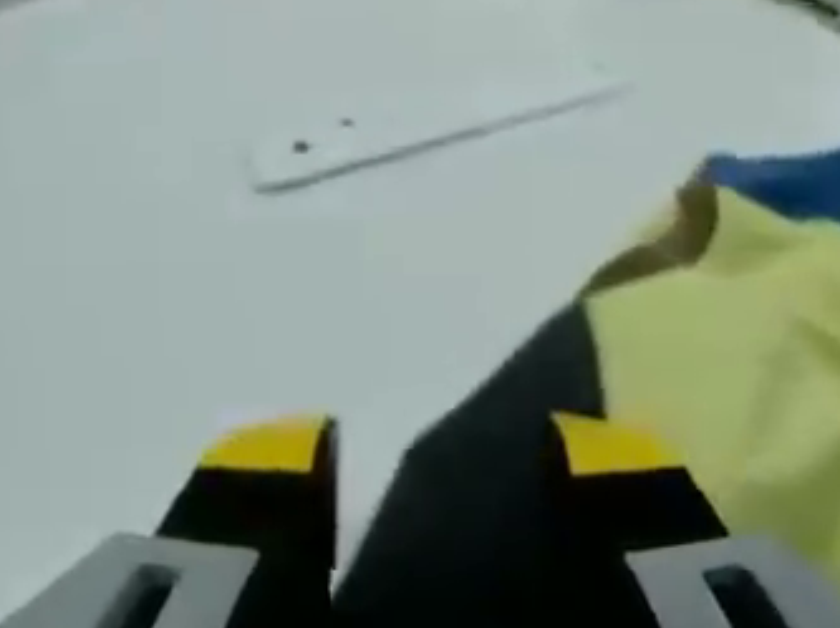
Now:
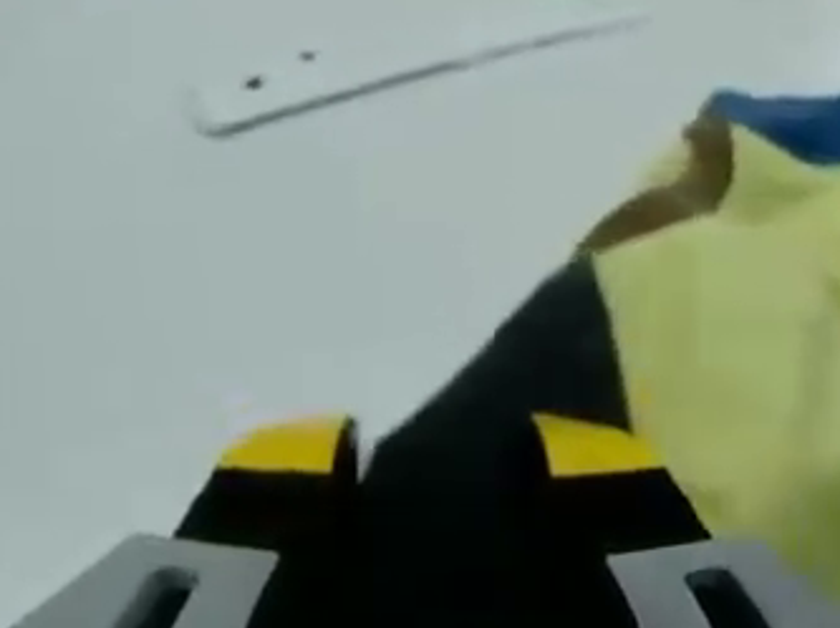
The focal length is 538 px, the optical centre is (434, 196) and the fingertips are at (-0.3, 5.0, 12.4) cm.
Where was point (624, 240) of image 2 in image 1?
[613, 287]
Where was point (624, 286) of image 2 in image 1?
[611, 326]
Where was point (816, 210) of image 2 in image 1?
[793, 260]
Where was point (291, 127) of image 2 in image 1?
[329, 189]
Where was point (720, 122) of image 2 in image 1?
[708, 183]
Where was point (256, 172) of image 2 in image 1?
[291, 230]
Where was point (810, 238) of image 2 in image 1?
[786, 284]
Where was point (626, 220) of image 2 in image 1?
[619, 270]
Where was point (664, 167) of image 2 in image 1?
[654, 224]
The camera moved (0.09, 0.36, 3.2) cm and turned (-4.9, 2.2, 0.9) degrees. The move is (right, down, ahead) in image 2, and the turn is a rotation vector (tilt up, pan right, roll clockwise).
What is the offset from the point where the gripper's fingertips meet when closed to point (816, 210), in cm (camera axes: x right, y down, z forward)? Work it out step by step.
Same point in image 1: (793, 260)
Lens distortion: too large to triangulate
Depth ≈ 18.6 cm
Right of the camera ≈ 16.2 cm
Down from the camera ≈ 0.6 cm
From the fingertips = (right, down, depth) − fingertips = (16.2, 0.6, 18.6) − (-0.3, 5.0, 12.4) = (16.5, -4.4, 6.2) cm
Between the fingers? no
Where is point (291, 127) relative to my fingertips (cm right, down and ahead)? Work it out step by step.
Same point in image 1: (329, 189)
Lens distortion: too large to triangulate
Depth ≈ 22.5 cm
Right of the camera ≈ -6.2 cm
Down from the camera ≈ -3.0 cm
From the fingertips = (right, down, depth) − fingertips = (-6.2, -3.0, 22.5) − (-0.3, 5.0, 12.4) = (-5.9, -8.0, 10.1) cm
Between the fingers? no
